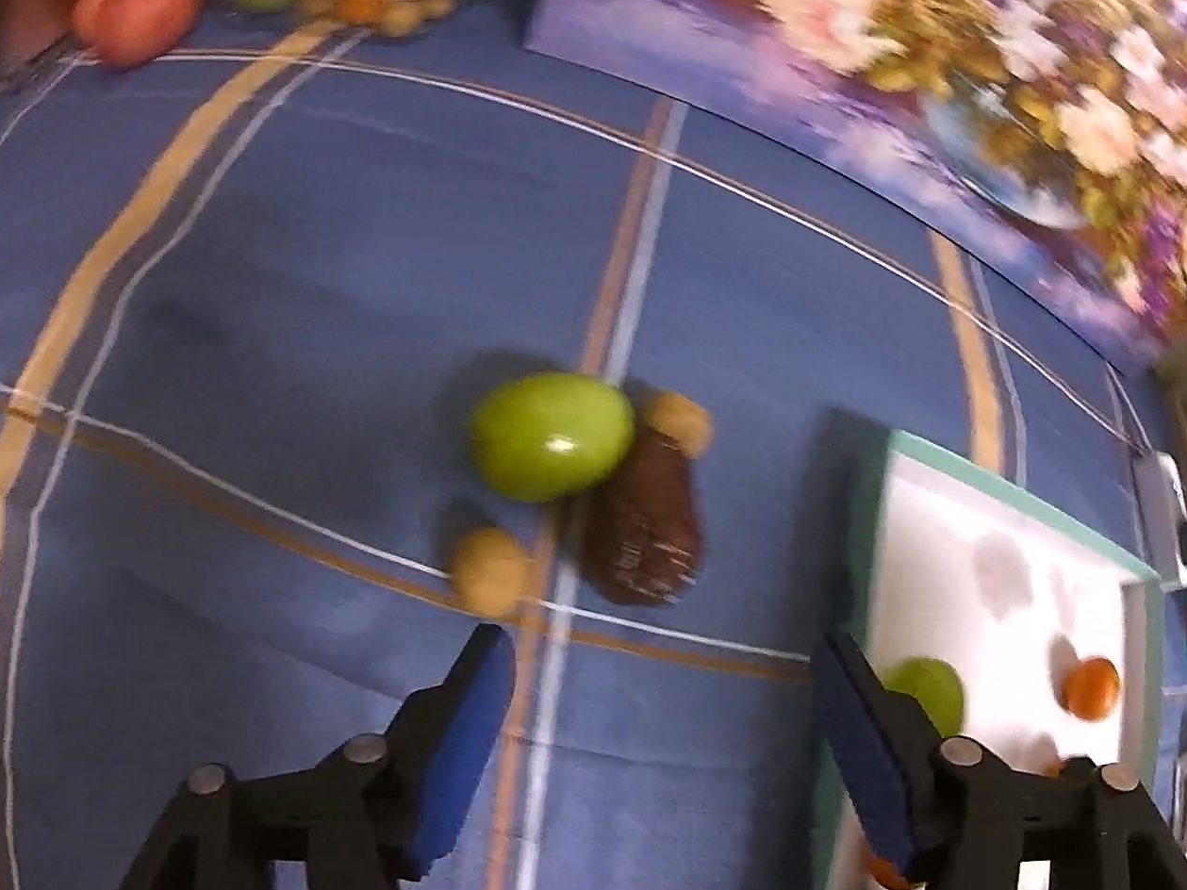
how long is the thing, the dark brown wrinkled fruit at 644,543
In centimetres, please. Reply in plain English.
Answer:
Physically, the dark brown wrinkled fruit at 644,543 is about 5.6 centimetres in length.
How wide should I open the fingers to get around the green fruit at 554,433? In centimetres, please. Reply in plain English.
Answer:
The estimated width of the green fruit at 554,433 is 5.1 centimetres.
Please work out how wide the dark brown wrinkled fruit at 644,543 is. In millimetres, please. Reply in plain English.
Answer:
To fit around the dark brown wrinkled fruit at 644,543, the fingers should spread 33 millimetres.
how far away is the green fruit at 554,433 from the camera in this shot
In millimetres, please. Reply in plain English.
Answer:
Seen from the camera, the green fruit at 554,433 lies at a depth of 167 millimetres.
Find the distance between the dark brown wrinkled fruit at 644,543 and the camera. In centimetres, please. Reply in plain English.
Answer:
In camera coordinates, the dark brown wrinkled fruit at 644,543 has a depth of 17.0 centimetres.
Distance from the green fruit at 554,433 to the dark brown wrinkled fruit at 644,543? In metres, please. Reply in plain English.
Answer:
A straight line from the dark brown wrinkled fruit at 644,543 to the green fruit at 554,433 would be 0.042 metres long.
